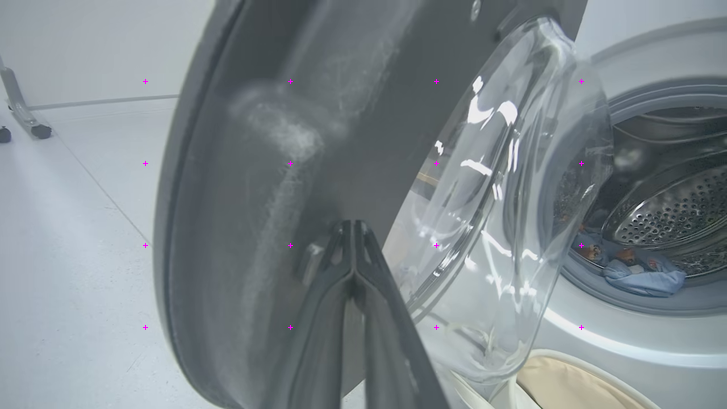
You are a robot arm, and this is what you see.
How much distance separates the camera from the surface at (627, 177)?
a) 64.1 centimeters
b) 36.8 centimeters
a
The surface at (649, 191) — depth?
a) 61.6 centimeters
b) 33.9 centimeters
a
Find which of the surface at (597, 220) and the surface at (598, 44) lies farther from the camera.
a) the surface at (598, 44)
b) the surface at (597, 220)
b
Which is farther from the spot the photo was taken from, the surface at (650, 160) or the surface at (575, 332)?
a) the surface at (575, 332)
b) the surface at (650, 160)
b
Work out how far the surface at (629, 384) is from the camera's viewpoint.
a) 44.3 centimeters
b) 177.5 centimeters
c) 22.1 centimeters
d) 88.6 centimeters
a
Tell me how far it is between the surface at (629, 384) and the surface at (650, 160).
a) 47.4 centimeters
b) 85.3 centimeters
a
